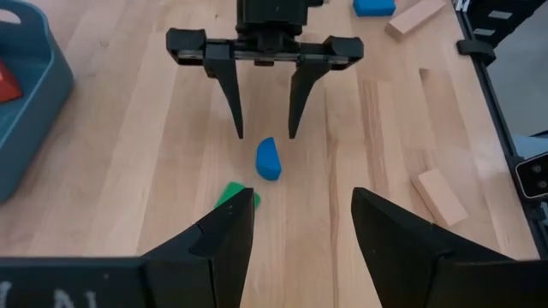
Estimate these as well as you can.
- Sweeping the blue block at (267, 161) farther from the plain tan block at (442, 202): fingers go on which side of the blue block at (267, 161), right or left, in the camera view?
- right
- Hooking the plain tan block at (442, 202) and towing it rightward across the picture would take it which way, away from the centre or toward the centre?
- away from the centre
